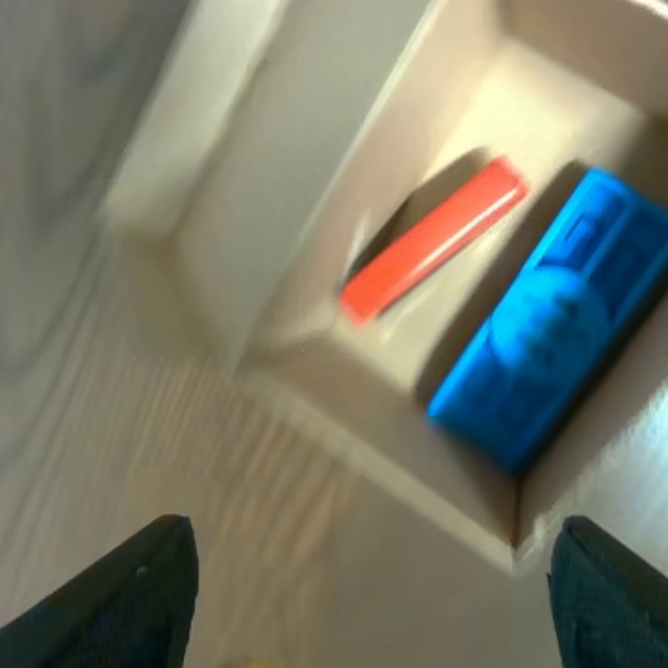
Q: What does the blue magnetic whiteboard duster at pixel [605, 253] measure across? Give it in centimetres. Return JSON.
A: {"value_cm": 5.3}
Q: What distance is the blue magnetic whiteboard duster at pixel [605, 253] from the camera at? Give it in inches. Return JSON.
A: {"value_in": 10.9}
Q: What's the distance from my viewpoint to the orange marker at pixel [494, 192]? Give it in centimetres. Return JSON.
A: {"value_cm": 28.1}
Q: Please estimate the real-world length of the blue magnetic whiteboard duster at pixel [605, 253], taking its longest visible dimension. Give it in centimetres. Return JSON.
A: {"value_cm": 14.0}
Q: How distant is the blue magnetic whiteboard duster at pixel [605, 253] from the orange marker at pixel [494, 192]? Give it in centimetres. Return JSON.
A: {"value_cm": 5.8}
